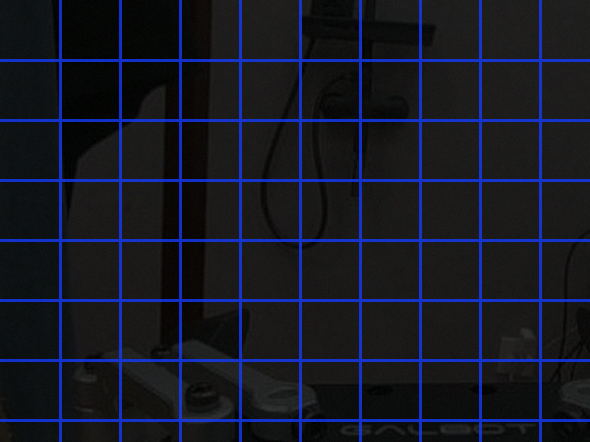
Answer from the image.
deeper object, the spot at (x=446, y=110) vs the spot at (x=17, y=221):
the spot at (x=446, y=110)
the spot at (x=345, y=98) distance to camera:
1.5 m
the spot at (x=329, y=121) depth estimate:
1.6 m
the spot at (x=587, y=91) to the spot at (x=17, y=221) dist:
1.5 m
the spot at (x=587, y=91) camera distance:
1.5 m
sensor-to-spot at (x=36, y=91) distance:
0.3 m
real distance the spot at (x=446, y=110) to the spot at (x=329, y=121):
0.3 m
